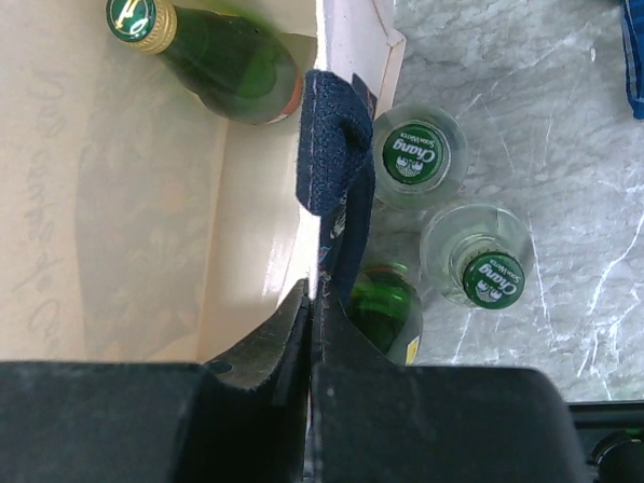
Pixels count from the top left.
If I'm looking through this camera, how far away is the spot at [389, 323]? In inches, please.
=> Maybe 11 in.
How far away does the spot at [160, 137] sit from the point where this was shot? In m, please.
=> The camera is 0.29 m from the spot at [160, 137].
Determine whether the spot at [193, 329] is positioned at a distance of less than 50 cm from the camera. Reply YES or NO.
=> YES
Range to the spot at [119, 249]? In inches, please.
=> Estimated at 11 in.
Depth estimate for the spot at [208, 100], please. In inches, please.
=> About 11 in.
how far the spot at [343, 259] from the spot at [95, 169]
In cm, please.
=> They're about 17 cm apart.
